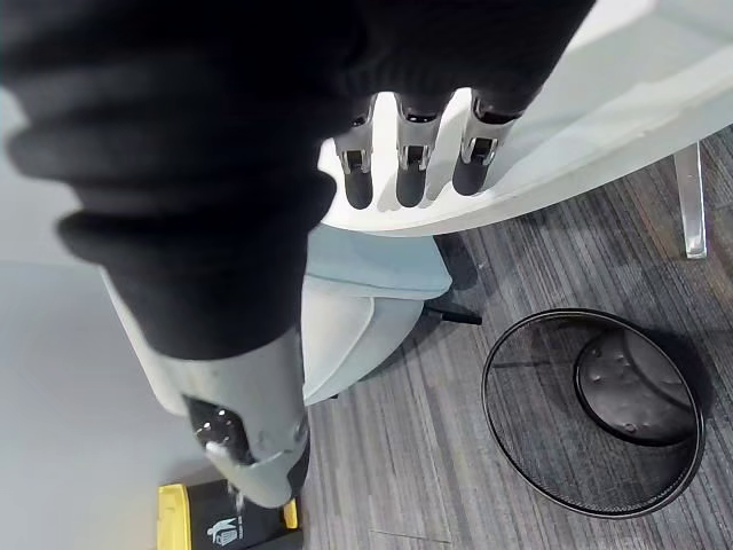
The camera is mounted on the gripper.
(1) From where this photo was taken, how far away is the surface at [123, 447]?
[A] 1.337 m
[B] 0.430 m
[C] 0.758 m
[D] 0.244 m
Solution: A
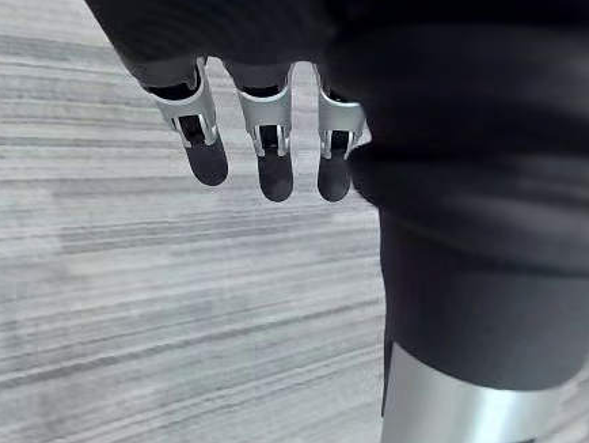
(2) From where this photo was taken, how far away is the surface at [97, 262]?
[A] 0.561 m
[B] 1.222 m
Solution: A
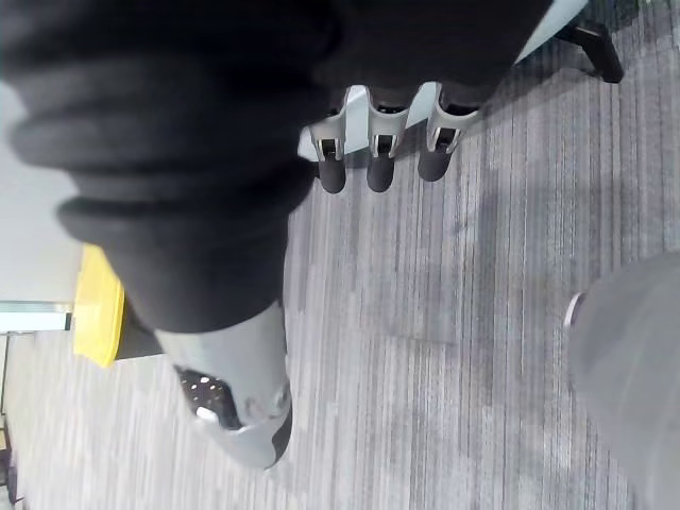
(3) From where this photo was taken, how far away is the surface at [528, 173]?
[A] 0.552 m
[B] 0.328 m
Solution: A
